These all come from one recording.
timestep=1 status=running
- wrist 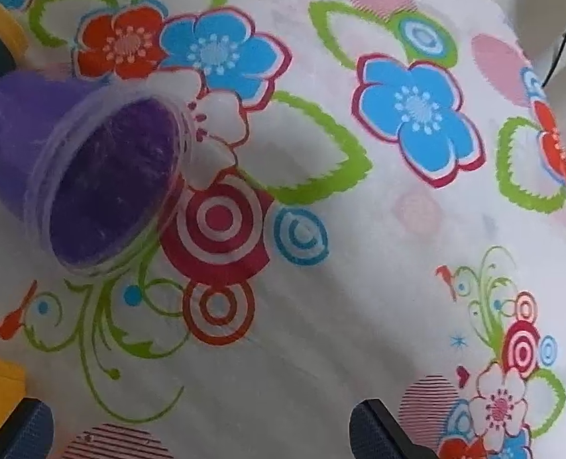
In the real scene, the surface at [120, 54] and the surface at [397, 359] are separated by 8.3 inches, point to point.
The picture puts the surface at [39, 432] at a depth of 3.3 inches.
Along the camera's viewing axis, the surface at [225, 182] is 7.2 inches out.
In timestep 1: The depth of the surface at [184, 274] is 6.6 inches.
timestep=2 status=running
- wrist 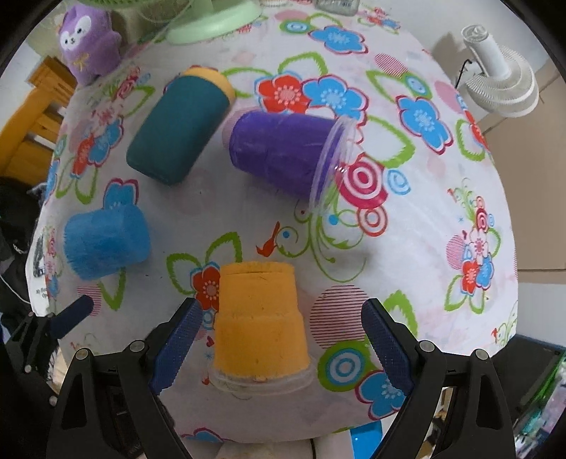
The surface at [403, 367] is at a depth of 2.5 inches.
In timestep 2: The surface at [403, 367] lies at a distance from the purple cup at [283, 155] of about 5.1 inches.
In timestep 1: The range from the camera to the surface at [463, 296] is 7.3 inches.
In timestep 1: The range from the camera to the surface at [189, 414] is 5.9 inches.
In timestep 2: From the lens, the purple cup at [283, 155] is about 5.0 inches away.
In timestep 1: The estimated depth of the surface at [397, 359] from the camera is 6.7 inches.
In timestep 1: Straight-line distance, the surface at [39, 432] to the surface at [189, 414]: 3.0 inches.
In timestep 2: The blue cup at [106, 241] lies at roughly 5.3 inches from the camera.
